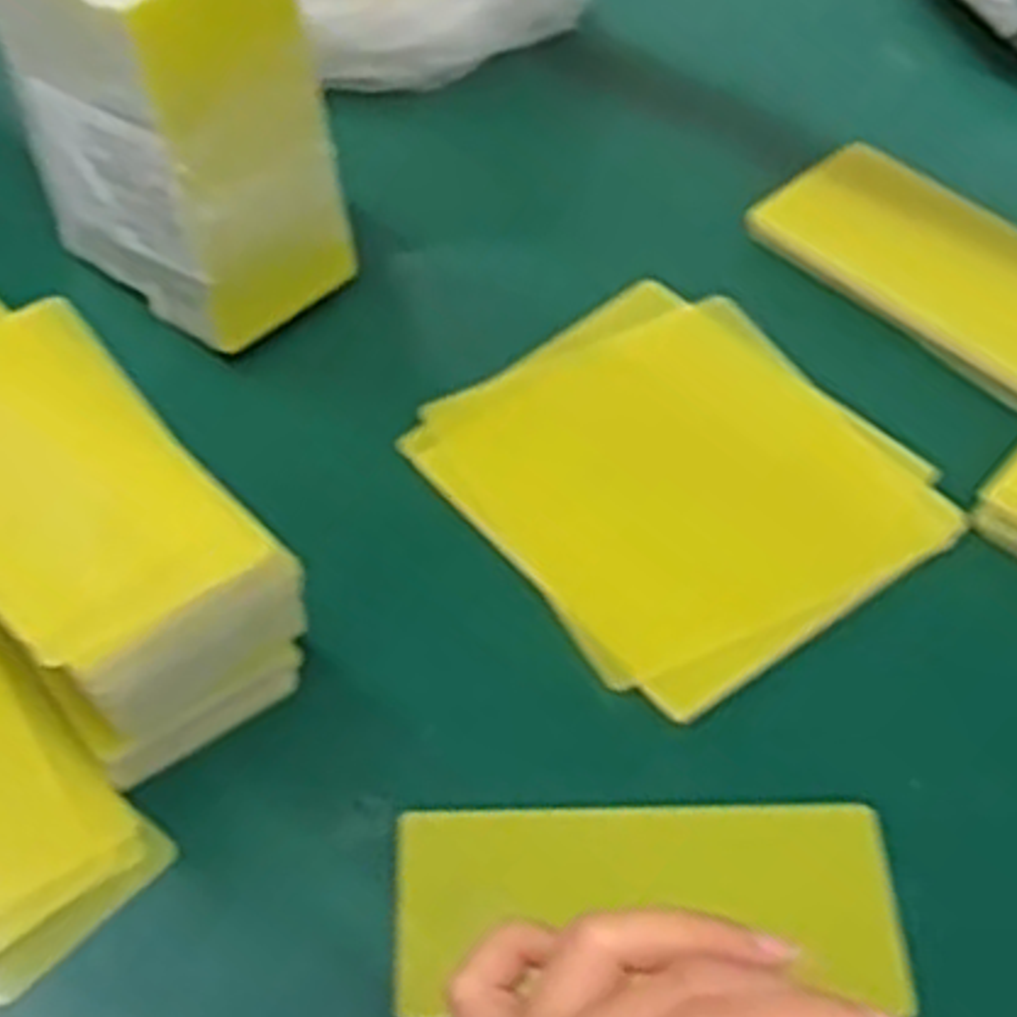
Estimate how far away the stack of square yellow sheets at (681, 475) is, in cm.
53.9
